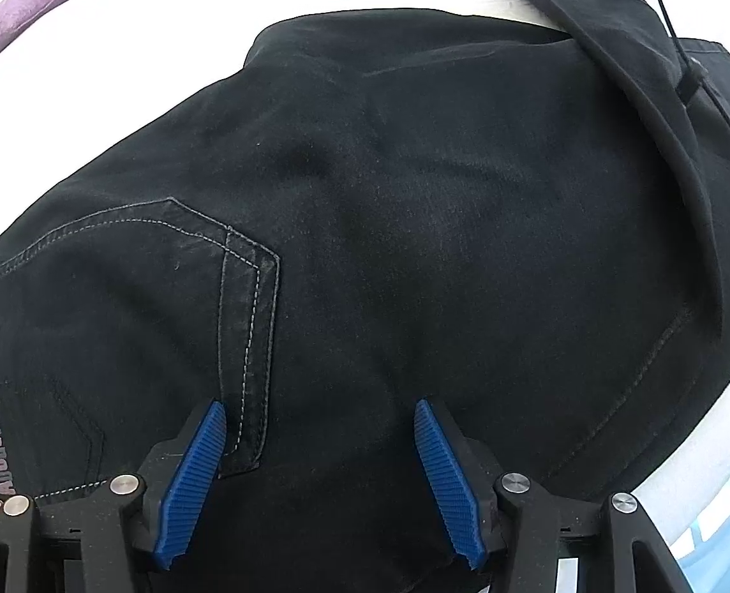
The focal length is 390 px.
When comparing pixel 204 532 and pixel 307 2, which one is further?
pixel 307 2

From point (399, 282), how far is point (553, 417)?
0.073m

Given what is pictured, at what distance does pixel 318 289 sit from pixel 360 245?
2.1cm

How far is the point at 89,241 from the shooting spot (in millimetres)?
135

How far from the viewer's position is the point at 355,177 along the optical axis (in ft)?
0.456

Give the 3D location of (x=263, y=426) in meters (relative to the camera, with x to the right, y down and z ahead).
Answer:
(-0.033, 0.043, 0.122)

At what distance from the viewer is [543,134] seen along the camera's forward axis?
152 mm

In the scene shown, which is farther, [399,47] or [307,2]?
[307,2]

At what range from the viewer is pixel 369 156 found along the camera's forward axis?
0.145 meters

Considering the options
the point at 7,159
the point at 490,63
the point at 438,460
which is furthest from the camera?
the point at 7,159

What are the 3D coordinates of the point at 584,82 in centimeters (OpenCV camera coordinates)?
(11.9, -11.4, 16.2)

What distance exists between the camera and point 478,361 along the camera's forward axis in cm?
12.9

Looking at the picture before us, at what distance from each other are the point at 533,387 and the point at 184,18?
47.8cm

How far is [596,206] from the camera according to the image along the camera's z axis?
0.144 metres

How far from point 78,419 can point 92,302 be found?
0.048m

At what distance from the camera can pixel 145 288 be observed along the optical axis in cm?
13.1

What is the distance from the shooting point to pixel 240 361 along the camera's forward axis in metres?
0.125
